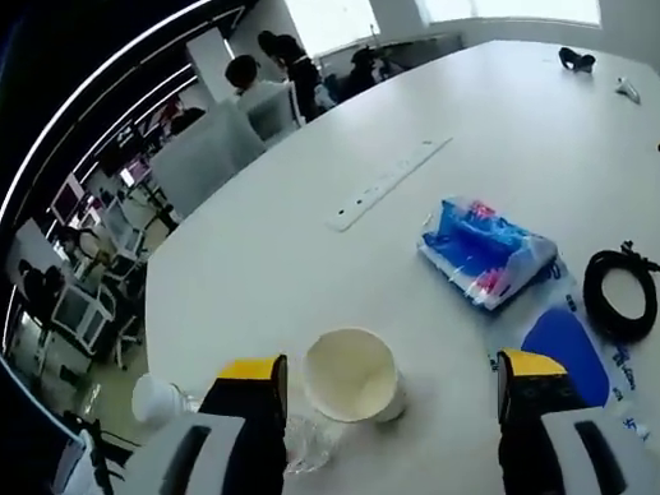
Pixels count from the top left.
I wonder if the point at (300, 243) is further away from the camera than the point at (388, 54). Write 1 for yes and 0 for no.
0
Measure the straight-line distance from the point at (199, 383) to the point at (300, 243). A rough figure will do.
about 27cm
Is the point at (344, 448) out past 8cm from the camera? Write 1 for yes and 0 for no.
1
How far into the scene is the point at (474, 297), counting from the camera? A rough figure will do.
about 22cm
depth check: the point at (545, 82) vs the point at (199, 383), which is farther
the point at (545, 82)
Is the separation between the point at (217, 89) and the camera under 700cm? Write 1 for yes and 0 for no.
1
